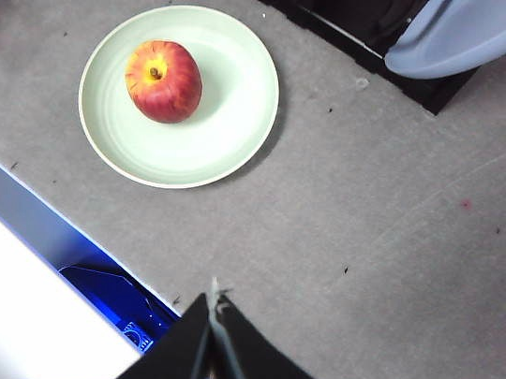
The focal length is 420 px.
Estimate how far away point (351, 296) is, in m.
0.392
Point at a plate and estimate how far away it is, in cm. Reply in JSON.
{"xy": [194, 152], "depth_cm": 42.5}
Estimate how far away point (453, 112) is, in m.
0.429
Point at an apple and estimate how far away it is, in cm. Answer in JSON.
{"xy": [163, 80], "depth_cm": 37.5}
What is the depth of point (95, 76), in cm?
43.5
